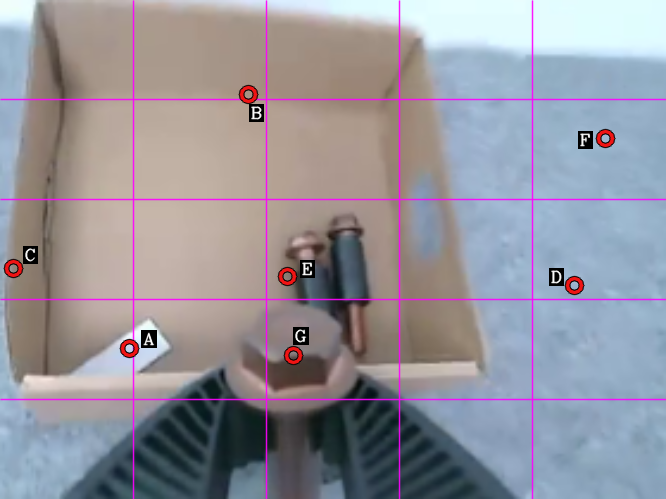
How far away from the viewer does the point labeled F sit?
Approx. 48.1 centimeters
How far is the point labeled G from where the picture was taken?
Approx. 10.3 centimeters
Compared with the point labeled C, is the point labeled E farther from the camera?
Yes
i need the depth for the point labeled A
Approx. 32.9 centimeters
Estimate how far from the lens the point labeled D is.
Approx. 41.9 centimeters
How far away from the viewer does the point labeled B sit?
Approx. 40.3 centimeters
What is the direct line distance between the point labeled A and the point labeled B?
Approx. 16.4 centimeters
